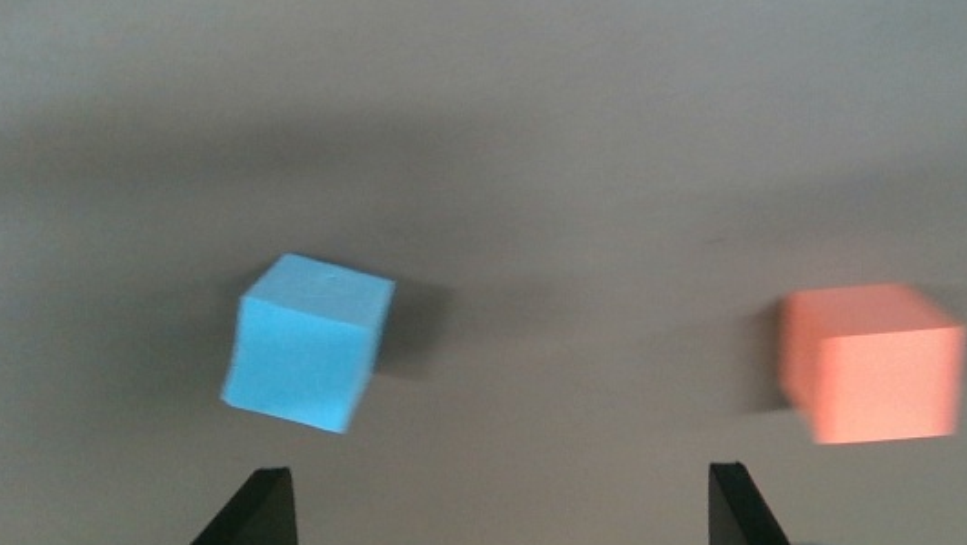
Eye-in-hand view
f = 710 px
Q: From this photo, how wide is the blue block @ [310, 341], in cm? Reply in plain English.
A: It measures about 6.2 cm.
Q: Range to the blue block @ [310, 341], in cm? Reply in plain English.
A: The camera is 31.9 cm from the blue block @ [310, 341].
